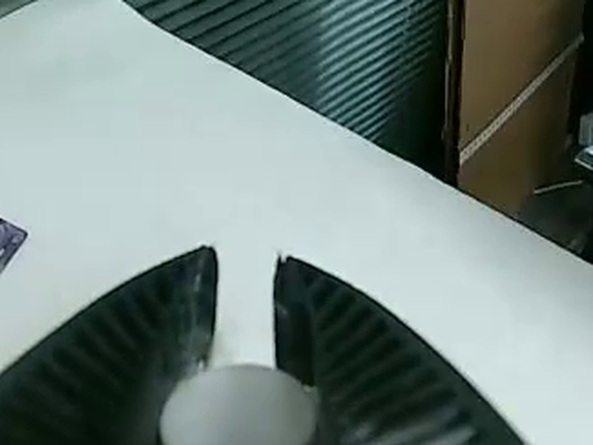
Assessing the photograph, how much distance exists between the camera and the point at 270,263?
0.505 m

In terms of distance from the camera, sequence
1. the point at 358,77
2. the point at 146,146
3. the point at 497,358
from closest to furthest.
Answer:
the point at 497,358
the point at 146,146
the point at 358,77

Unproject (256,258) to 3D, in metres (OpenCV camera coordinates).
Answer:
(-0.025, 0.022, 0.508)

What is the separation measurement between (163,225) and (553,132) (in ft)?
3.724

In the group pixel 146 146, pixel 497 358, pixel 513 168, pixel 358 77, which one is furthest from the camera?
pixel 513 168

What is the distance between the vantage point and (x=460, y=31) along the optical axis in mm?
1090

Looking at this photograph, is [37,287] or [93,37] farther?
[93,37]

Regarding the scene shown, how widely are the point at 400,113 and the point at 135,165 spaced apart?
807 millimetres

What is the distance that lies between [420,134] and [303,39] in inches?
14.95

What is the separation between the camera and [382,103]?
1251 millimetres

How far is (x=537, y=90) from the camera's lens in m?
1.355

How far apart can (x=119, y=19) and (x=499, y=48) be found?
675mm

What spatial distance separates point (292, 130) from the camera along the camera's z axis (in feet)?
1.935

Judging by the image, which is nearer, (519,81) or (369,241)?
(369,241)

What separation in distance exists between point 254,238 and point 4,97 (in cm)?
23.8

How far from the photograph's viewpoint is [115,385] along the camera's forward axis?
9.9 centimetres

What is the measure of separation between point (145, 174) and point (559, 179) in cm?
114.1

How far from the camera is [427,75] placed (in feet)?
4.194

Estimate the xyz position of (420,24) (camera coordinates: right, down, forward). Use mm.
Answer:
(185, -294, 1205)

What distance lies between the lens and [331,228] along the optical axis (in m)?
0.527

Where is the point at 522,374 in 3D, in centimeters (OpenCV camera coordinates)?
(12.2, 8.1, 45.9)

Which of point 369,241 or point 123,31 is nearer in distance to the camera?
point 369,241

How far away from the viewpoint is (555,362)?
1.527 feet
